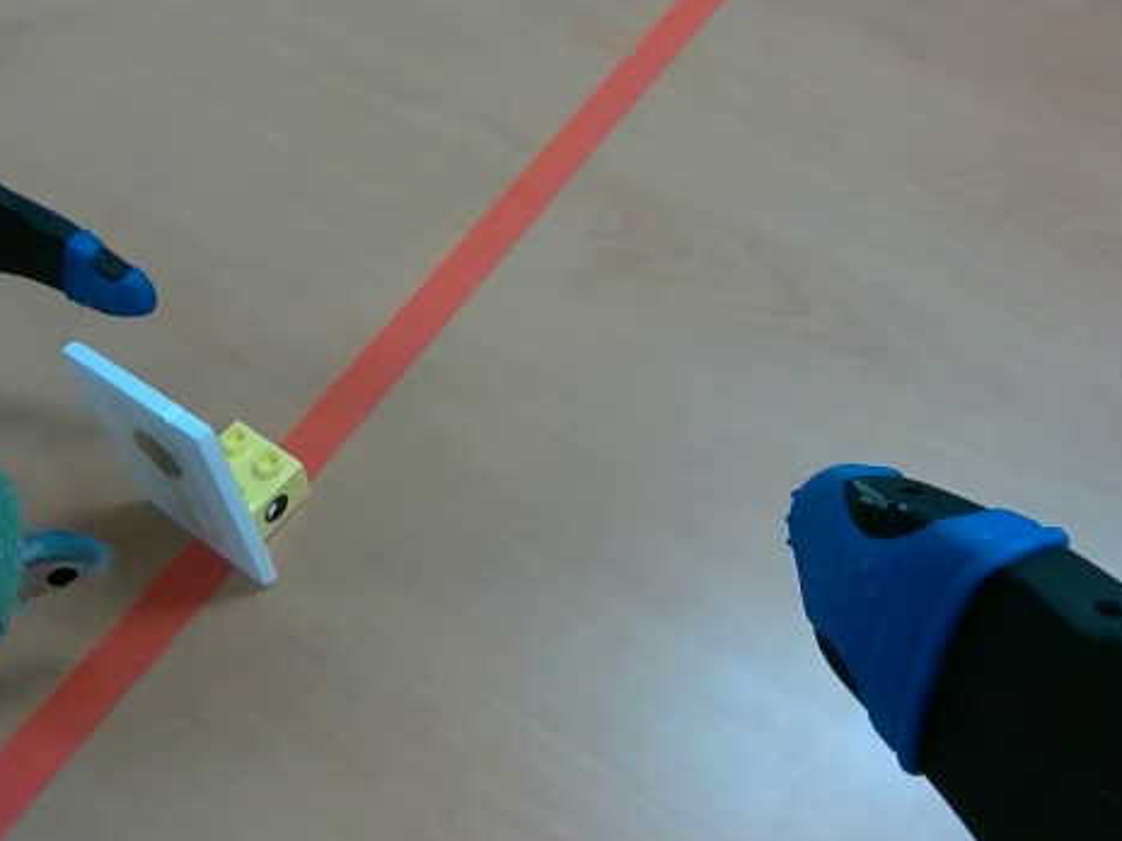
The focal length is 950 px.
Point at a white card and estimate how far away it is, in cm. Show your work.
Position in the image: (172, 450)
Endpoints: (65, 348), (267, 549)
Size in the image = √((267 − 65)² + (549 − 348)²) = 285 px
Real size ≈ 8.6 cm
Distance from the camera = focal length × real size ÷ size in the image = 950 × 8.6 ÷ 285 = 28.7 cm
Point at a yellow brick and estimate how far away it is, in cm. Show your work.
Position in the image: (274, 482)
Endpoints: (243, 423), (289, 513)
Size in the image = √((289 − 243)² + (513 − 423)²) = 101 px
Real size ≈ 3.6 cm
Distance from the camera = focal length × real size ÷ size in the image = 950 × 3.6 ÷ 101 = 33.9 cm
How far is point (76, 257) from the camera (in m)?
0.29
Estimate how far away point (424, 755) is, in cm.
29.7
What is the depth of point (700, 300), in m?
0.39
